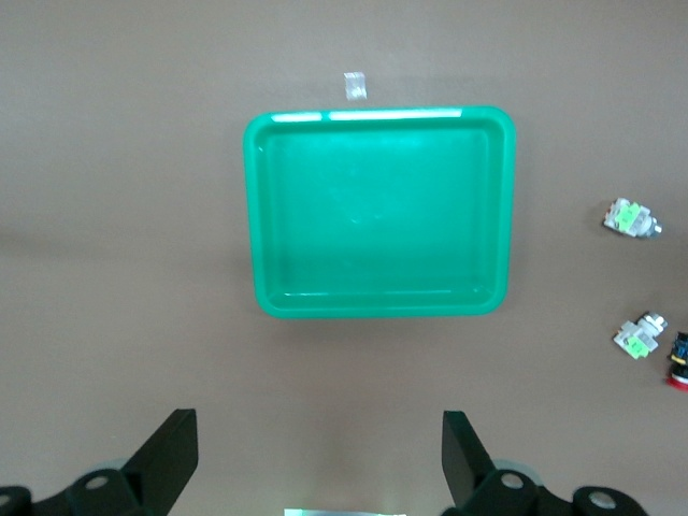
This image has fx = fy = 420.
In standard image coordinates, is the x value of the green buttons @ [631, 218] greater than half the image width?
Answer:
yes
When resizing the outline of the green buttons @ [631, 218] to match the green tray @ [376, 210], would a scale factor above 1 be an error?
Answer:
no
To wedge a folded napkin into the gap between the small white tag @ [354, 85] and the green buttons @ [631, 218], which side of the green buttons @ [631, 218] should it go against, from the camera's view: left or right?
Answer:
left
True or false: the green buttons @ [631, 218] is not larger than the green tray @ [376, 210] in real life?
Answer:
true
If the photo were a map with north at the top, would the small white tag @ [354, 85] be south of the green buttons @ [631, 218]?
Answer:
no
